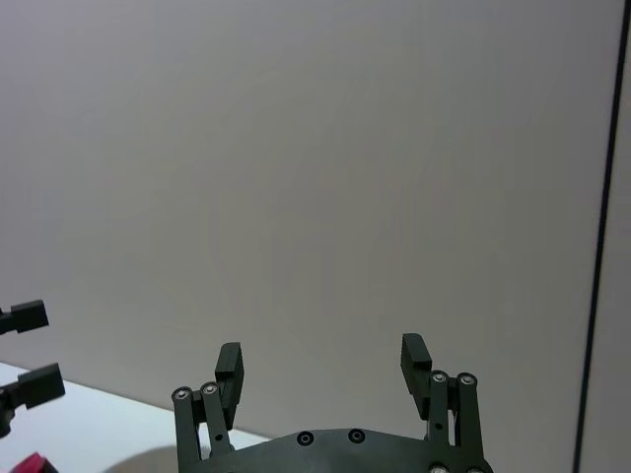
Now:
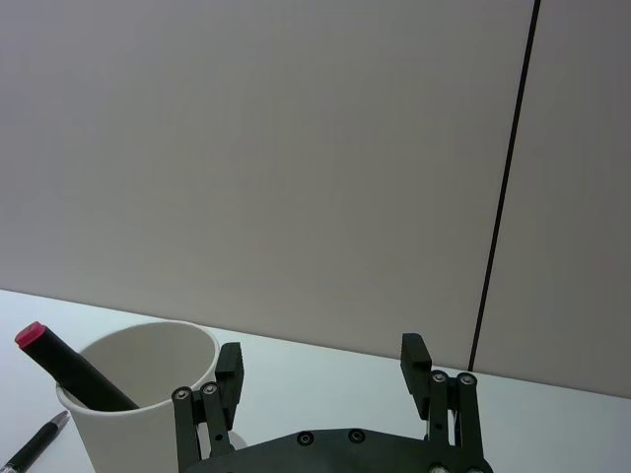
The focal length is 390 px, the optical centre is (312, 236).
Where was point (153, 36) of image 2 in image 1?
[209, 131]
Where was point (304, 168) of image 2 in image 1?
[356, 261]
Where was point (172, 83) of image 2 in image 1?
[223, 173]
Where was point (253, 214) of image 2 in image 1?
[301, 308]
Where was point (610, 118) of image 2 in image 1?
out of view
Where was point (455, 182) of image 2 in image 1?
[535, 280]
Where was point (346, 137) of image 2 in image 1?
[404, 228]
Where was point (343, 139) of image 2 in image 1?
[400, 230]
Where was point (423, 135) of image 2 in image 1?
[493, 226]
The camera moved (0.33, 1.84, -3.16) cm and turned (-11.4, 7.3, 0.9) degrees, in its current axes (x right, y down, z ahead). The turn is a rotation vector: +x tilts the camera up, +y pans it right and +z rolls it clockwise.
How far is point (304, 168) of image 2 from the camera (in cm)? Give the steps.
Same point in image 1: (356, 261)
Lens distortion: small
Without the rotation = (356, 261) rotated by (11.4, -7.3, -0.9) degrees = (306, 183)
Parallax in y = 183 - 168 = 15 px
Pixels from centre = 183 - 236 = -53 px
Depth = (focal length * move down - pixels from centre * move ahead) / parallax = (390 * 1.84 - (-53) * (-3.16)) / 15 = (717.6 - 167.48) / 15 = 550.12 / 15 = 36.7 cm
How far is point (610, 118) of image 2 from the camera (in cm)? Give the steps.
Same point in image 1: out of view, so can't triangulate
Depth by eye ≈ 28.6 cm
